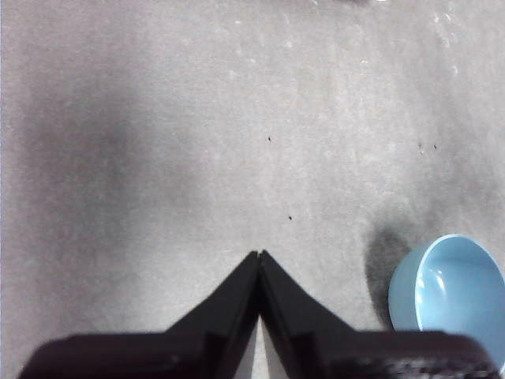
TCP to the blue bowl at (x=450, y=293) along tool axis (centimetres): 18.8
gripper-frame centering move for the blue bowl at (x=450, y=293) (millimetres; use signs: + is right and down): (+185, +146)
